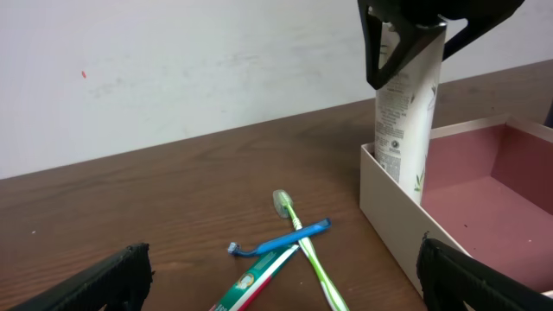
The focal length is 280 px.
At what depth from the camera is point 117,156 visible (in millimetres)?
584

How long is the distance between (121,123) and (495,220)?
63.6cm

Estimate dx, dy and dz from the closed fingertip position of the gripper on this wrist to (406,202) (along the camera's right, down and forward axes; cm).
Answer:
(10.8, 0.5, 14.0)

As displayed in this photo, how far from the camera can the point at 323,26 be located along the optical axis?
56.7 centimetres

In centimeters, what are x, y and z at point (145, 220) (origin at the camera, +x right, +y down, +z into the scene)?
(-18.9, 9.1, 39.5)

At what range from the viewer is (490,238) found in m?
0.291

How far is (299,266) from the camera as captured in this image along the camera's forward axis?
11.65 inches

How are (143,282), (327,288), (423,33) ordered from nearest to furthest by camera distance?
(143,282)
(423,33)
(327,288)

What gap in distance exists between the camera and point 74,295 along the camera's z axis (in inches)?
2.42

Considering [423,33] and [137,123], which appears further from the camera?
[137,123]

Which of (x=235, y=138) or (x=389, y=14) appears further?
(x=235, y=138)

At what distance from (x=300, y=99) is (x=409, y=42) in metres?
0.466

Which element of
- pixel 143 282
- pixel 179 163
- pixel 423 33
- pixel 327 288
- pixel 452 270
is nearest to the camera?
pixel 452 270

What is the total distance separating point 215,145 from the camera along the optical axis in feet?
1.857

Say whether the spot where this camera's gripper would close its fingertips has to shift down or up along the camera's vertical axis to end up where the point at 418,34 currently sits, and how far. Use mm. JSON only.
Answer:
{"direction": "up", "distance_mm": 106}

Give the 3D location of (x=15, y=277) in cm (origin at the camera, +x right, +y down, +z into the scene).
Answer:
(-31.6, 14.6, 33.4)

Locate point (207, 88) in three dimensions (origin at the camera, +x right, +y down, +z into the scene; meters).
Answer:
(-0.146, -0.139, 0.575)

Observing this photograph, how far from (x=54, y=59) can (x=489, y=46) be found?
939 mm

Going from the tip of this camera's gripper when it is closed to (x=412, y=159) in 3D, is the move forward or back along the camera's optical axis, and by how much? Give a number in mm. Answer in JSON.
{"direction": "forward", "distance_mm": 158}

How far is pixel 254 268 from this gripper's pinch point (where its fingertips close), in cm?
21.3

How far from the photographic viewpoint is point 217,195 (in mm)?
423

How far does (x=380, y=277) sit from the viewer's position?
275mm

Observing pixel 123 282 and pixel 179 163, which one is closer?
pixel 123 282

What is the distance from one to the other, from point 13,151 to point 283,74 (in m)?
0.562

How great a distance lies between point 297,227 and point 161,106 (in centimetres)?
40.4

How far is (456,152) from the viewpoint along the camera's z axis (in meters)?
0.337

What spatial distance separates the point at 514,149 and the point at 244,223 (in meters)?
0.340
